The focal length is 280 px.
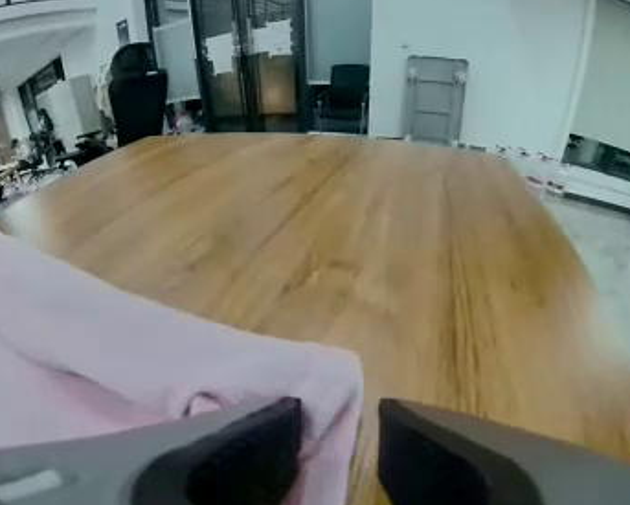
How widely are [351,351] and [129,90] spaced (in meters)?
1.58

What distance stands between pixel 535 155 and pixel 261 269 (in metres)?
3.67

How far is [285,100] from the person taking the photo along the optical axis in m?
3.65

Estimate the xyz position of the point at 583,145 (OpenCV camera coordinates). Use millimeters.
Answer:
(3279, -1376, 2434)

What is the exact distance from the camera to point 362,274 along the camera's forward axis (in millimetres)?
210

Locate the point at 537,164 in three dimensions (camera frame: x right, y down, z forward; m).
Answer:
(2.511, -1.042, 2.536)

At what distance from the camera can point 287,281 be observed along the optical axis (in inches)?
8.20

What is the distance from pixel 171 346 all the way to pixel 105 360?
0.149 ft

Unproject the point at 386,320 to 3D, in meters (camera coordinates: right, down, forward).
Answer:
(0.046, 0.044, 0.172)

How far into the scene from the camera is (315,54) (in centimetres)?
319.8

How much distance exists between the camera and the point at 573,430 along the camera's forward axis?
0.10 meters

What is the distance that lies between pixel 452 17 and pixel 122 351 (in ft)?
11.78

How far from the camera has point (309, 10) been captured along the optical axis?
9.479 ft

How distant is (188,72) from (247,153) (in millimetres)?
4588

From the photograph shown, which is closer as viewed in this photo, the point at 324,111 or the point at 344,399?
the point at 344,399

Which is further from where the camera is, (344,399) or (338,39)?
(338,39)

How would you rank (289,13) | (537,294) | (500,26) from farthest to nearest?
(289,13), (500,26), (537,294)

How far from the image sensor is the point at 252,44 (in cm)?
328.5

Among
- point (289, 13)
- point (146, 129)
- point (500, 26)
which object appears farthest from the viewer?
point (289, 13)

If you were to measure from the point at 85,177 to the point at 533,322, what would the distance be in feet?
2.59

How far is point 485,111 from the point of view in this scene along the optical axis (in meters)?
2.59

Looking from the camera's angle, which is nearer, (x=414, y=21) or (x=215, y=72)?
(x=414, y=21)

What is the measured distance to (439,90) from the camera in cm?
260.5
